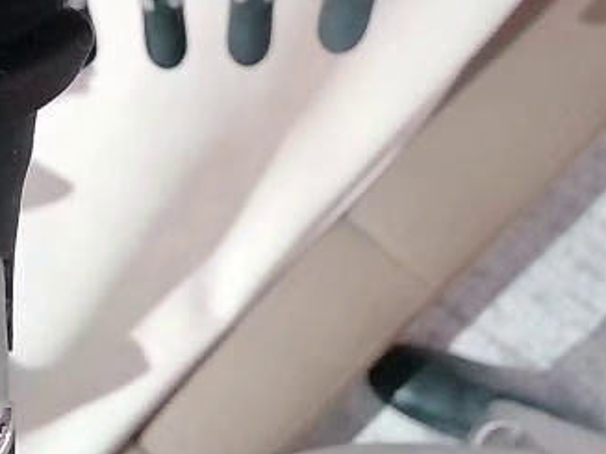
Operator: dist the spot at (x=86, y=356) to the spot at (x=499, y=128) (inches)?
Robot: 11.0 inches.
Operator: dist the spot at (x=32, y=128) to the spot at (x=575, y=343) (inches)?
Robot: 20.8 inches.
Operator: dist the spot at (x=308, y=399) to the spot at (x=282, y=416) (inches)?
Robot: 0.8 inches.
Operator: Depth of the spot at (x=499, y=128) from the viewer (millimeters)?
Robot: 377 millimeters.
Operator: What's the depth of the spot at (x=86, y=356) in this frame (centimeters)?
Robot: 34.0 centimeters.
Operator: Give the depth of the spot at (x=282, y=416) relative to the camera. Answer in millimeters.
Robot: 382 millimeters.
